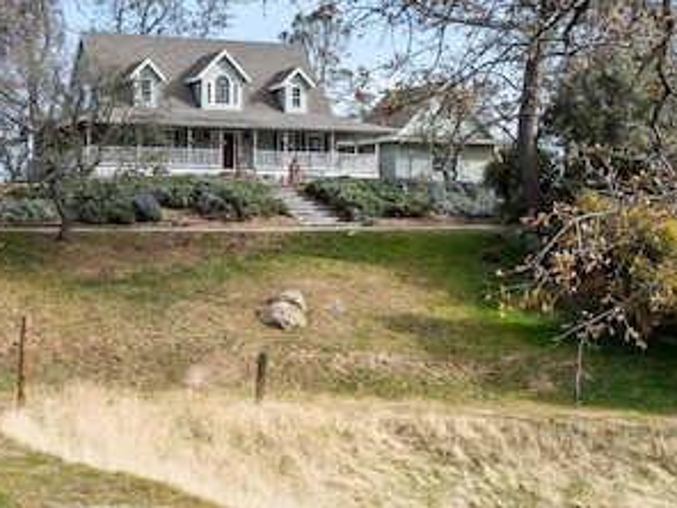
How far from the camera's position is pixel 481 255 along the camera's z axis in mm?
36967

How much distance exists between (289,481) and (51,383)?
9.39 m

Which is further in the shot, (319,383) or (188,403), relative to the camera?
(319,383)

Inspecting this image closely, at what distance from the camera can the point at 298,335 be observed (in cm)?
2874

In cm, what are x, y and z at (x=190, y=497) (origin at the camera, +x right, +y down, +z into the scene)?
(-148, 243, 1113)

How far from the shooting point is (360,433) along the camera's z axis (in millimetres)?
20082

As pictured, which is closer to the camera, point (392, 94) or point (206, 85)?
point (392, 94)

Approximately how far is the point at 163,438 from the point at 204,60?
3356 cm

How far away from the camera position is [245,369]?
26.4 m

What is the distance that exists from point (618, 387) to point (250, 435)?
11145 millimetres

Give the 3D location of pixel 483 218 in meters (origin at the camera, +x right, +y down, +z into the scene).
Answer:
(5.54, -1.37, 43.60)

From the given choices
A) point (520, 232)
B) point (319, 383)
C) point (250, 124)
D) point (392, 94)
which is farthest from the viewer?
point (250, 124)

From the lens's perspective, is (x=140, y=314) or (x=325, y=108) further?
(x=325, y=108)

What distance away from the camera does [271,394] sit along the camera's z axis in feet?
81.3

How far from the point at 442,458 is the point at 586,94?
6992 millimetres

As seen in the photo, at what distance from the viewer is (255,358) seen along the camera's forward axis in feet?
88.9

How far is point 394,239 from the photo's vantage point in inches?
1501

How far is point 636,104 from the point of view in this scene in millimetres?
11672

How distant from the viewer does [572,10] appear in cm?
598

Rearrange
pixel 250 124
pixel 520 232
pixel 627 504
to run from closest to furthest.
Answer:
pixel 627 504
pixel 520 232
pixel 250 124

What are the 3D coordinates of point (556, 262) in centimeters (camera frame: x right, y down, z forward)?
(91, 3, 481)

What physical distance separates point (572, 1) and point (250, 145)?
44812 mm

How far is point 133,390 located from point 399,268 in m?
12.7
